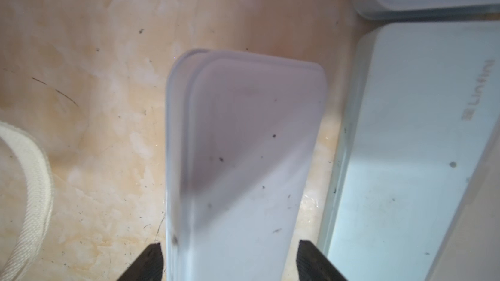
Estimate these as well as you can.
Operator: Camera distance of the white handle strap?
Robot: 149 mm
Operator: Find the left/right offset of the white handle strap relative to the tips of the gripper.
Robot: left 148 mm
